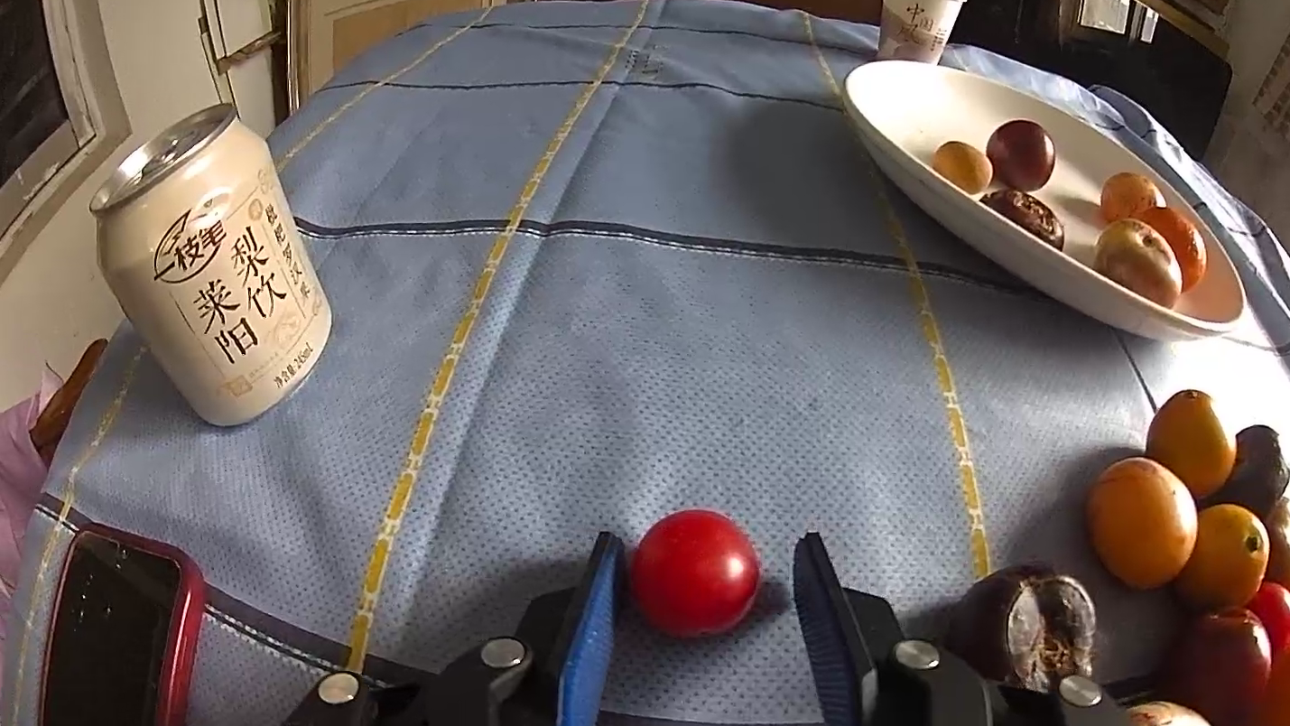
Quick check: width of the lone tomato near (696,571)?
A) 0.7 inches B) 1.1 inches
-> B
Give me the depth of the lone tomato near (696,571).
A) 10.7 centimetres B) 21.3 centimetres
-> A
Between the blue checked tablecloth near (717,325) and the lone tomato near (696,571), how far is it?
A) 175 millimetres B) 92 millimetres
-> B
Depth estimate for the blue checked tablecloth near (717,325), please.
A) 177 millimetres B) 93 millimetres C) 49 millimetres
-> A
